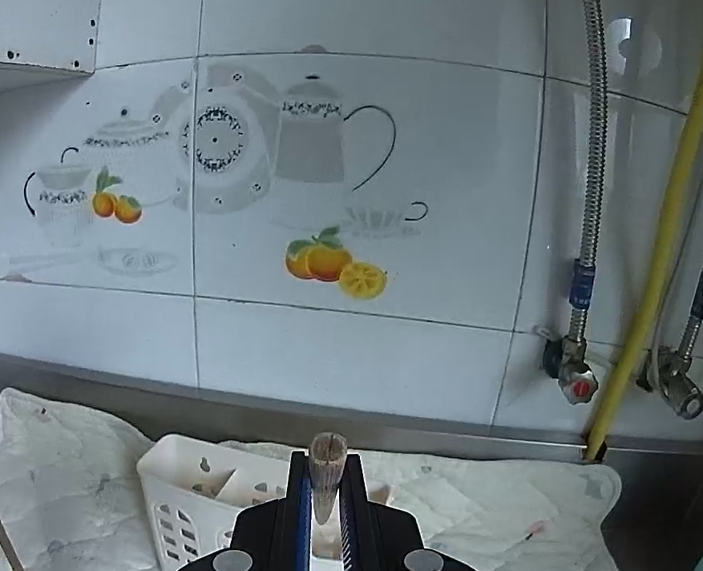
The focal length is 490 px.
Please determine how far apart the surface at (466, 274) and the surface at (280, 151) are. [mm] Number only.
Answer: 212
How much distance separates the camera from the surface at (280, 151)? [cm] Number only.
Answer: 45.7
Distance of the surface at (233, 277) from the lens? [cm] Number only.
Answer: 49.5
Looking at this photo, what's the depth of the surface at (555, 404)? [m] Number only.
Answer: 0.491
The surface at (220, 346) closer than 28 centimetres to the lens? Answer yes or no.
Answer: No.
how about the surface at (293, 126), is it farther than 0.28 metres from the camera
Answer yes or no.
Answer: Yes.
